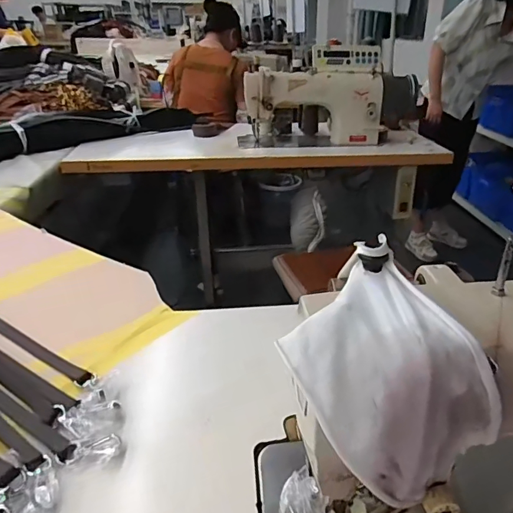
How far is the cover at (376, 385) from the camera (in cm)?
24.3
